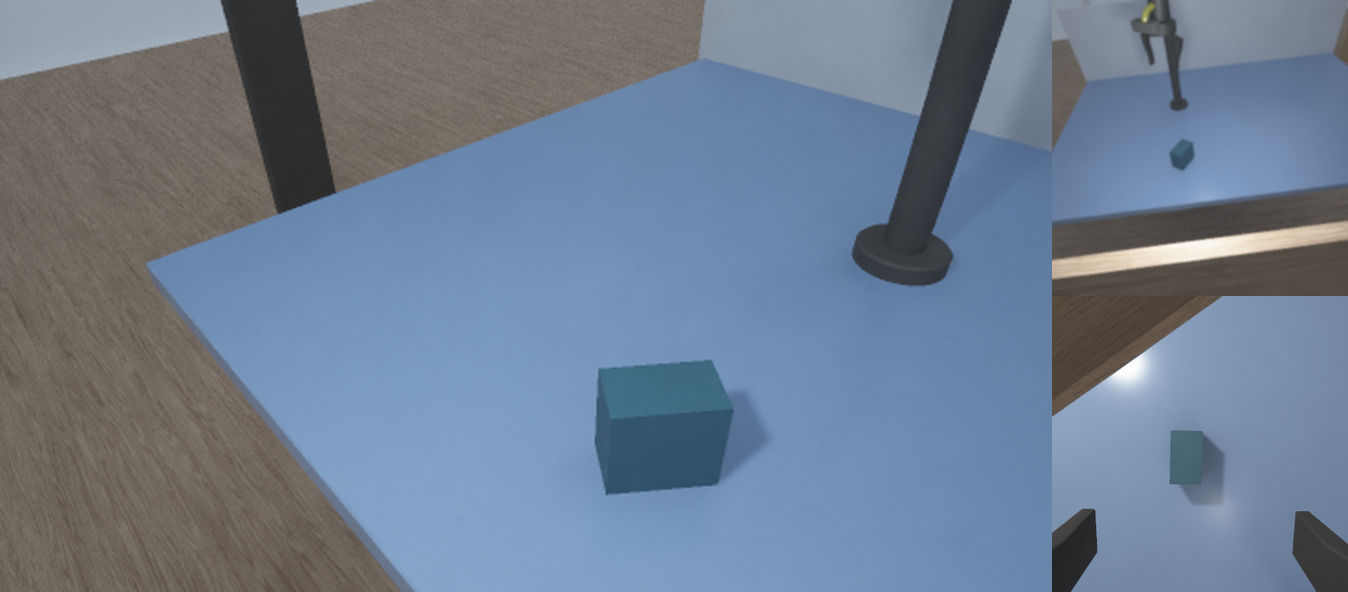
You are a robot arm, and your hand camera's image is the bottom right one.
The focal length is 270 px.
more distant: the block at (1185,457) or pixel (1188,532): Pixel (1188,532).
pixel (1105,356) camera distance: 120.0 cm.
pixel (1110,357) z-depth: 123.8 cm.
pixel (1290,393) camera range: 47.8 cm.
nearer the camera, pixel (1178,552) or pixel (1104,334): Pixel (1178,552).
